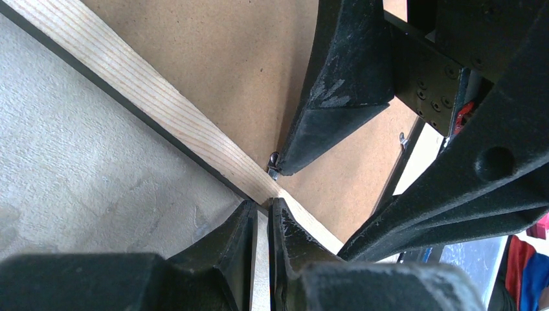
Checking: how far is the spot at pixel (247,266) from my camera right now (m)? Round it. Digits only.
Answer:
0.10
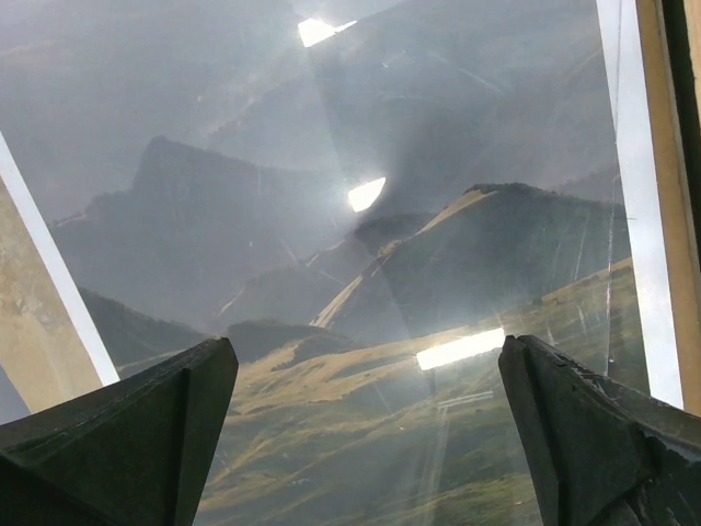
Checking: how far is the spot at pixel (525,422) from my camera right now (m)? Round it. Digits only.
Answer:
0.14
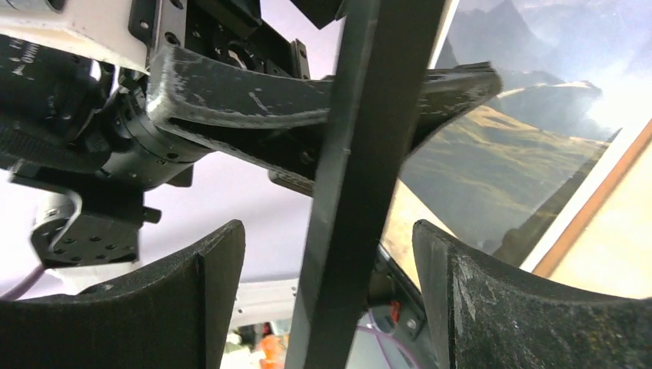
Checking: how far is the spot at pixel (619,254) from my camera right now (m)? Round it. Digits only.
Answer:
0.31
